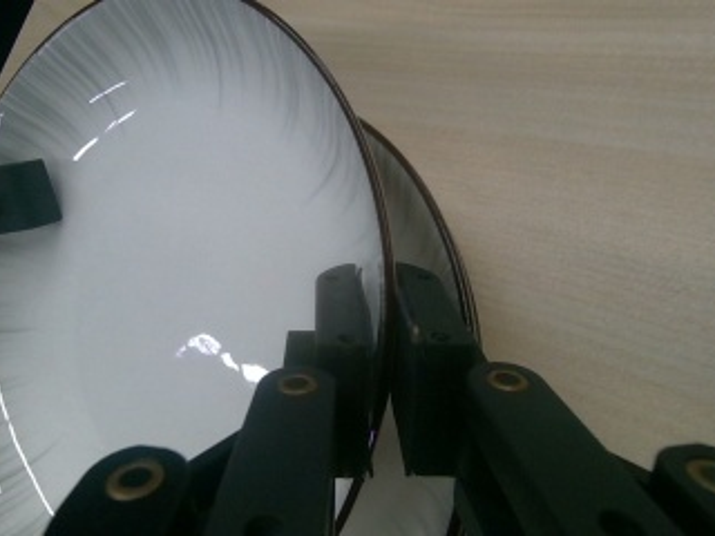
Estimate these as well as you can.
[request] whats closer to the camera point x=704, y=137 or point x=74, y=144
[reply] point x=704, y=137
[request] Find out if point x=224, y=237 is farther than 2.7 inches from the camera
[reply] yes
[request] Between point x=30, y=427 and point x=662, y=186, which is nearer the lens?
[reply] point x=662, y=186
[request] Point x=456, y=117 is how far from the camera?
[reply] roughly 6.4 inches
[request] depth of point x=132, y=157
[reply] roughly 6.8 inches
